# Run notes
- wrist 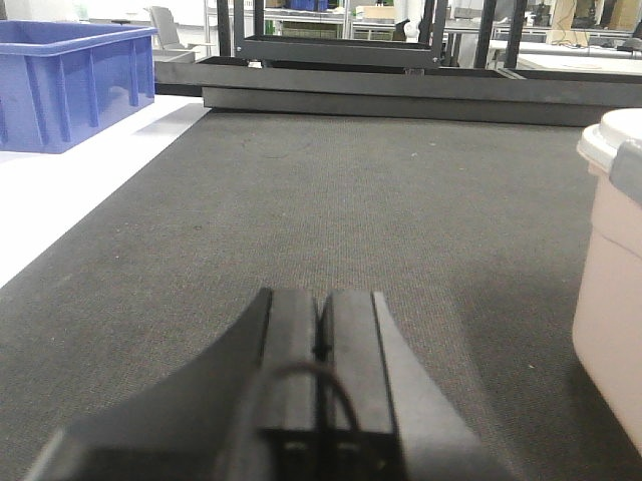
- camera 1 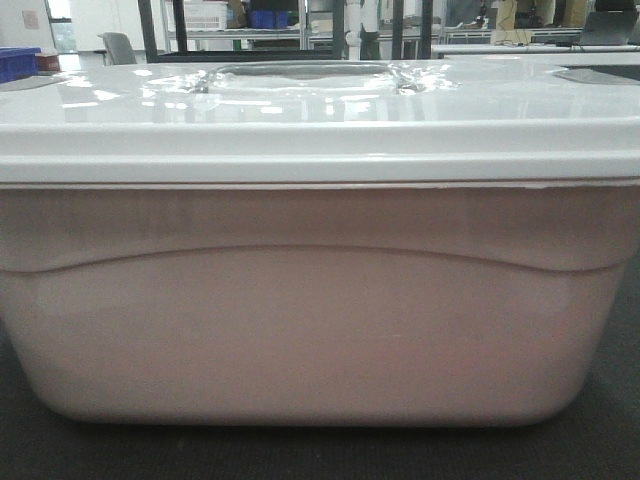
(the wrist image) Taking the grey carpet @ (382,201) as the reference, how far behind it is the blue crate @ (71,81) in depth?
18.4 centimeters
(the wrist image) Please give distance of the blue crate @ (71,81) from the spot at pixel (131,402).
79.8 centimeters
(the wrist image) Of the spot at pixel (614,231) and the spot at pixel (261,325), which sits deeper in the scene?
the spot at pixel (614,231)
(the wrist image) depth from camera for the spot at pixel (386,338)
9.4 centimeters
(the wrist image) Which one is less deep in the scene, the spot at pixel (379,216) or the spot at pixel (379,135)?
the spot at pixel (379,216)
